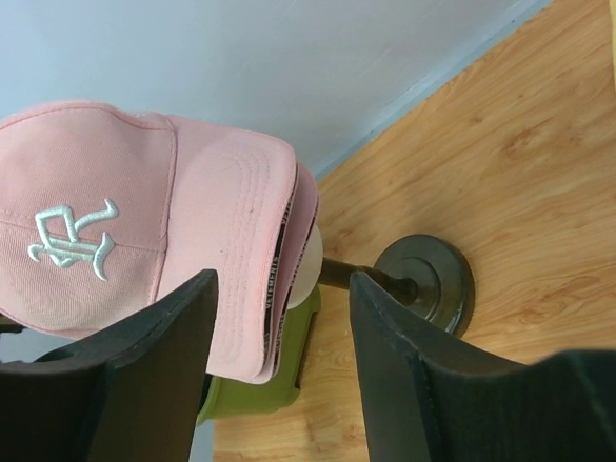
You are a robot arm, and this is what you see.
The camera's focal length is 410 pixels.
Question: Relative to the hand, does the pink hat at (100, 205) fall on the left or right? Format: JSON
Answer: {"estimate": "left"}

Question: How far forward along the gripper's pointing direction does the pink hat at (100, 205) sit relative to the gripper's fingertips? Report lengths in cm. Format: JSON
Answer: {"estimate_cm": 7.0}

